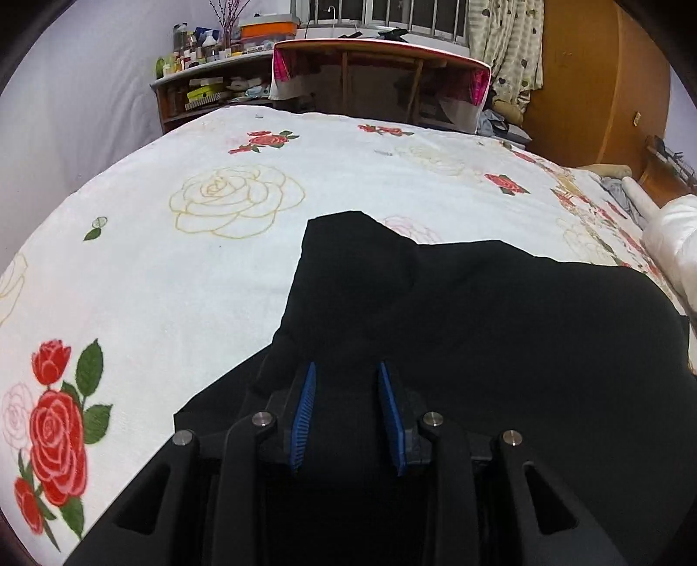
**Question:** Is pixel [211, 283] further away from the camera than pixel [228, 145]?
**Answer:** nope

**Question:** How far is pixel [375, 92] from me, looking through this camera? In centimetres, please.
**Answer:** 121.2 cm

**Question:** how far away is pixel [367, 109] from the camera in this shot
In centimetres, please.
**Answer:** 121.1 cm

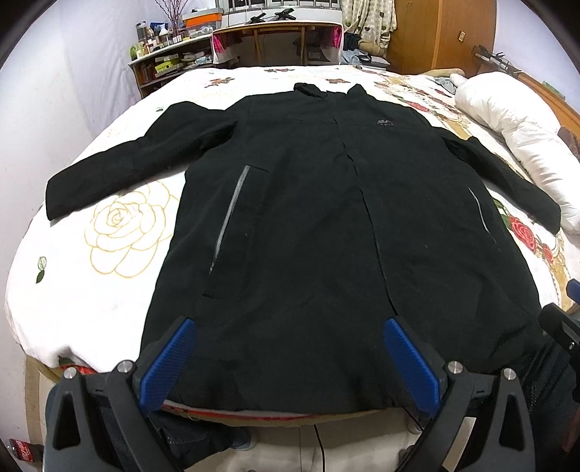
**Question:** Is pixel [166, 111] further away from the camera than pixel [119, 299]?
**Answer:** yep

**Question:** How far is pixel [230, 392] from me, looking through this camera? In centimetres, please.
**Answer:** 13.8 cm

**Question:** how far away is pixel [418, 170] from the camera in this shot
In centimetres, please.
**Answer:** 30.3 cm

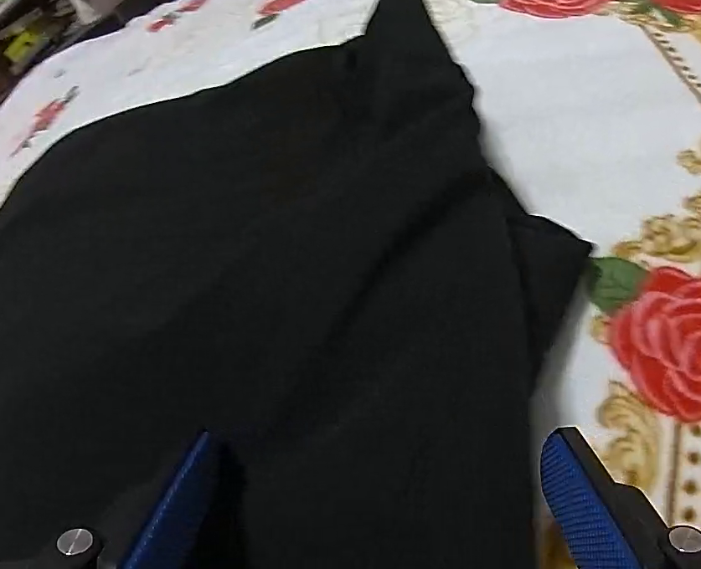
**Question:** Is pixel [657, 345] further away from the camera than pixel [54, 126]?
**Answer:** nope

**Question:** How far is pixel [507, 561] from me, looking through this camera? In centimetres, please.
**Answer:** 11.6 cm

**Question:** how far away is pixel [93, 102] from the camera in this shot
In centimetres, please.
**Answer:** 67.4 cm

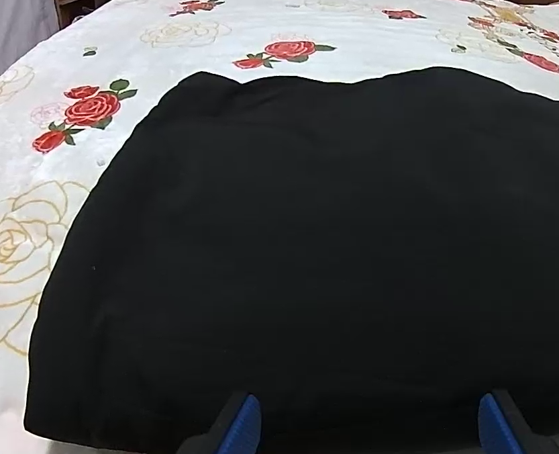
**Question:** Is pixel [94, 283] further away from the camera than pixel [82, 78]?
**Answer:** nope

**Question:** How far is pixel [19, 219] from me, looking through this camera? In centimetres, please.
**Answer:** 35.6 cm

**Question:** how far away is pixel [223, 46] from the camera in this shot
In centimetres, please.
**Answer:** 68.7 cm

